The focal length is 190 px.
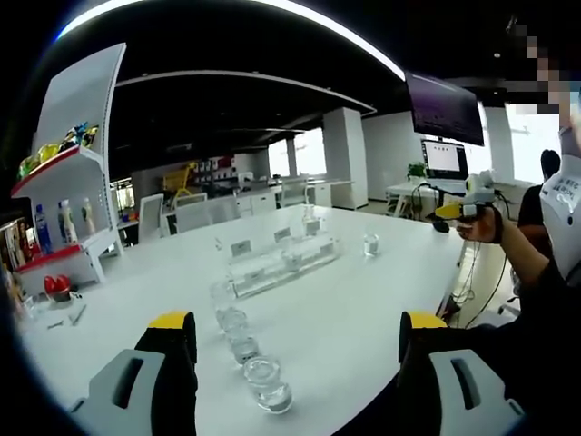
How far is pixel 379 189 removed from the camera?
507.5cm

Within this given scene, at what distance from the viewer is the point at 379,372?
0.19 m

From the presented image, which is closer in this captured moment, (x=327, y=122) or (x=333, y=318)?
(x=333, y=318)

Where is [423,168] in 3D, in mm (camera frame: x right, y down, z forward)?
(1956, -819, 2415)

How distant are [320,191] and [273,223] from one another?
8.123 ft

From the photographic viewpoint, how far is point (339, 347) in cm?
25.1

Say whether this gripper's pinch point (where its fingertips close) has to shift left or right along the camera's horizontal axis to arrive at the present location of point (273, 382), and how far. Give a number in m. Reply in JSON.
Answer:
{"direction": "left", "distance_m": 0.019}

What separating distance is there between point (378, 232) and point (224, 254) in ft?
1.94

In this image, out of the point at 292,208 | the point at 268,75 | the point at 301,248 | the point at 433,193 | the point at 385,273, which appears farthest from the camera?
the point at 268,75

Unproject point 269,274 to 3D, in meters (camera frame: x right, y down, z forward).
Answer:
(-0.066, 0.128, 0.450)

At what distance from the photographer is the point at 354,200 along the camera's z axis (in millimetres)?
4503

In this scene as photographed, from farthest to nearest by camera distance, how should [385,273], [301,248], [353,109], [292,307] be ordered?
[353,109] → [301,248] → [385,273] → [292,307]

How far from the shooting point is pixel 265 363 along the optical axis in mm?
151

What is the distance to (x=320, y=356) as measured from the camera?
9.34 inches

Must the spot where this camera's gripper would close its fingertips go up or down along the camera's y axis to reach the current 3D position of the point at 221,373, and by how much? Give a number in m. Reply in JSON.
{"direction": "down", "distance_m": 0.176}

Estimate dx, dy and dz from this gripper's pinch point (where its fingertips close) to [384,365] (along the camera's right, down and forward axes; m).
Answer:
(0.128, 0.155, 0.071)

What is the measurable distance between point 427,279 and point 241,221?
1071mm

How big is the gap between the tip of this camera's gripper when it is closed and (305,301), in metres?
0.29

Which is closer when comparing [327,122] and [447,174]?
[447,174]

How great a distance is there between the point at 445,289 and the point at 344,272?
26.7 centimetres

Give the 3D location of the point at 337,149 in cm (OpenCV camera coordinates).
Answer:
(100.8, -178.3, 445.2)

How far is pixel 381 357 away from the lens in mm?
212

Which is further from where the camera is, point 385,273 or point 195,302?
point 385,273

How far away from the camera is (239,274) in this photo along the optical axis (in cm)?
42.6

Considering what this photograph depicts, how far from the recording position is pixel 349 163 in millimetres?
4283

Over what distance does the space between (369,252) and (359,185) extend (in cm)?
432.5

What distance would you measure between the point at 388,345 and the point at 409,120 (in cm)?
538.8
